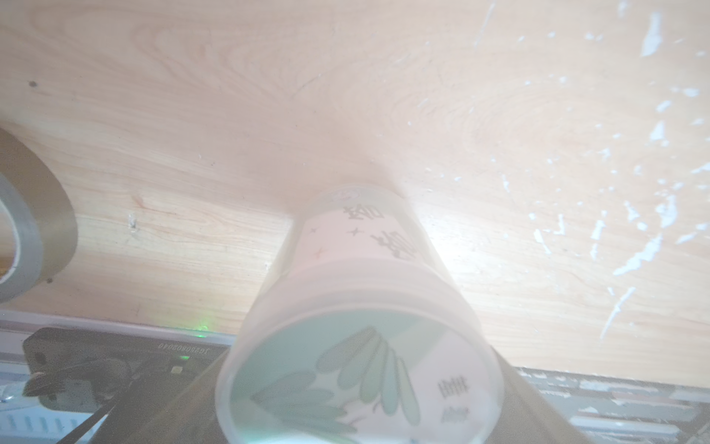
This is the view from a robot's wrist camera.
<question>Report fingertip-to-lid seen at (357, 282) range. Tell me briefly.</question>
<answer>Distance is 53 millimetres.</answer>
